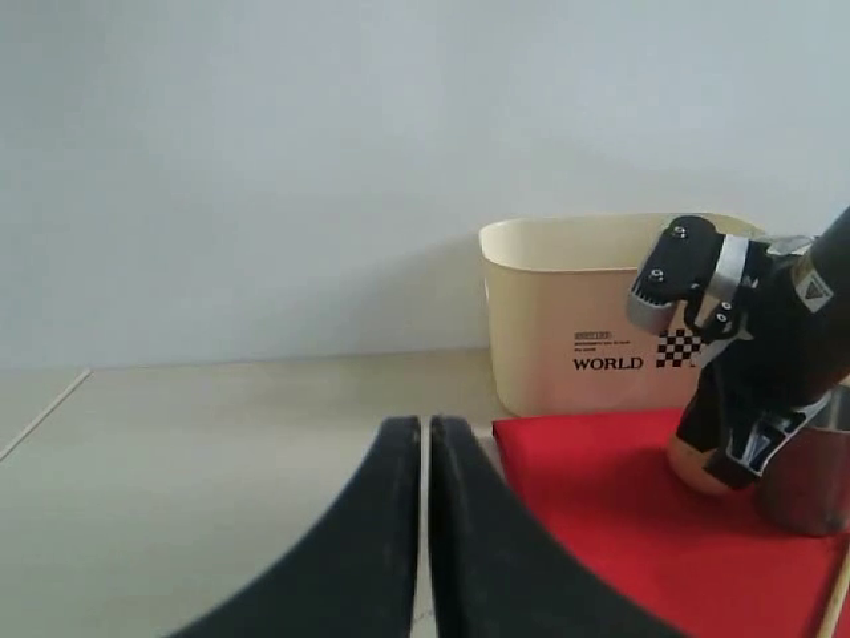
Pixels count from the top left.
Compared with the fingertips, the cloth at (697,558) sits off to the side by 162 mm to the right.
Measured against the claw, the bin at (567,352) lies right.
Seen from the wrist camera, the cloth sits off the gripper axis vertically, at 215 mm down.
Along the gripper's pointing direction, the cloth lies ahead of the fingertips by 210 mm.
